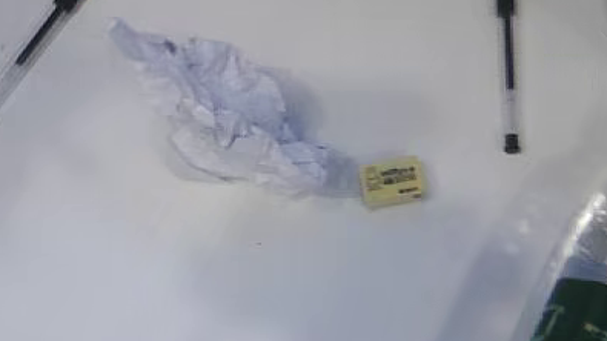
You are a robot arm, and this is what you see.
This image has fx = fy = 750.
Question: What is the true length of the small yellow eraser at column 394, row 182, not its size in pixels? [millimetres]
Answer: Roughly 34mm

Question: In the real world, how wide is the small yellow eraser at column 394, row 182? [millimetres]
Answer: Roughly 24mm

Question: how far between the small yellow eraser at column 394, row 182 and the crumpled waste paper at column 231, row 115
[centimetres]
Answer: Roughly 9.2cm

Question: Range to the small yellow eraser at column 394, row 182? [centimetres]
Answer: Roughly 39.3cm

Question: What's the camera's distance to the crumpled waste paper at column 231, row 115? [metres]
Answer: Roughly 0.363m

